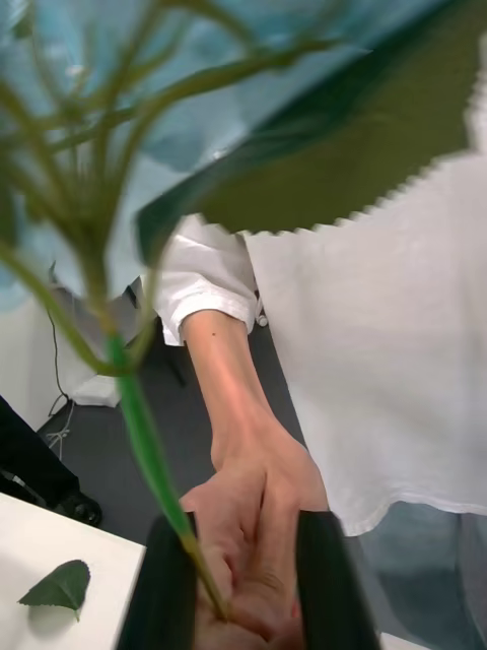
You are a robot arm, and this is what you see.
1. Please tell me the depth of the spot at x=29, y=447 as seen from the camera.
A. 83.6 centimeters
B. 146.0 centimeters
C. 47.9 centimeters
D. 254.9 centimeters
B.
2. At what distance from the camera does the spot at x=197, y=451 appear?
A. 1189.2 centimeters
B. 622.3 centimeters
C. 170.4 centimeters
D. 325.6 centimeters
C.
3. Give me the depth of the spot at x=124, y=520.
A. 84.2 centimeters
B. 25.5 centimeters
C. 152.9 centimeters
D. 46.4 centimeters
C.
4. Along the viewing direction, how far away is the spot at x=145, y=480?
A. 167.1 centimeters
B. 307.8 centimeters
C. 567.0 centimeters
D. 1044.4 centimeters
A.
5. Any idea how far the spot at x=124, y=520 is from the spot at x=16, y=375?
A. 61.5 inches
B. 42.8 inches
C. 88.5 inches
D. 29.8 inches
B.
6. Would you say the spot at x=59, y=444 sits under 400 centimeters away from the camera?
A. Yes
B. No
A.
